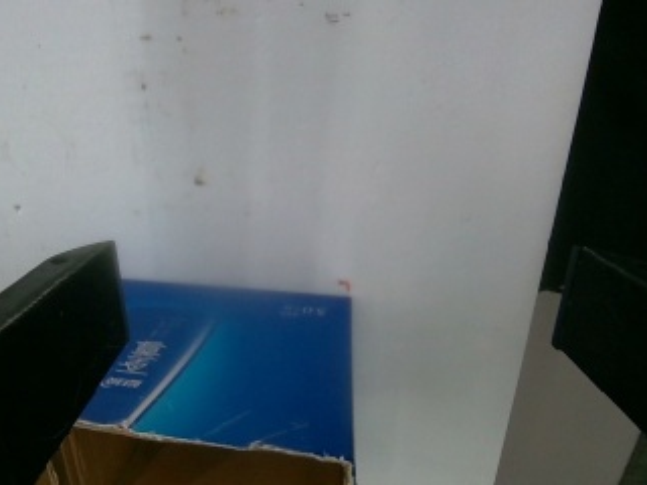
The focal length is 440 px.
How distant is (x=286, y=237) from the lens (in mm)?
335

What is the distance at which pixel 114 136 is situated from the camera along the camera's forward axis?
313mm

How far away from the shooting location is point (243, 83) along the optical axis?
297 millimetres

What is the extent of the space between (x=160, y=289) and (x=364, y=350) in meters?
0.17

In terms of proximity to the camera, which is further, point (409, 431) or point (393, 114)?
point (409, 431)

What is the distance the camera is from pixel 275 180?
31.9cm

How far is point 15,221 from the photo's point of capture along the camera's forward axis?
33.9cm

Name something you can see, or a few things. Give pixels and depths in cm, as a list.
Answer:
- box (241, 384): 23.7 cm

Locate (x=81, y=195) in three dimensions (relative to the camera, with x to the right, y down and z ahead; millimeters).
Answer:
(-188, -37, 329)

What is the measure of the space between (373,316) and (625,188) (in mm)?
252

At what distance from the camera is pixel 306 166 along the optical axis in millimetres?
315

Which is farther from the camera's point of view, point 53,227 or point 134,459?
point 53,227

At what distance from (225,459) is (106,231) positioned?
0.641ft

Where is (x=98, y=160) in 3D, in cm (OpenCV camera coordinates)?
(-17.0, -6.2, 31.9)

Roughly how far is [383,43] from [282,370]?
21.5 cm

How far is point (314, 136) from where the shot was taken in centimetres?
30.8

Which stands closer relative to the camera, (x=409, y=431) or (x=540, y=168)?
(x=540, y=168)

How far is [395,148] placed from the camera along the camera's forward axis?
309 millimetres
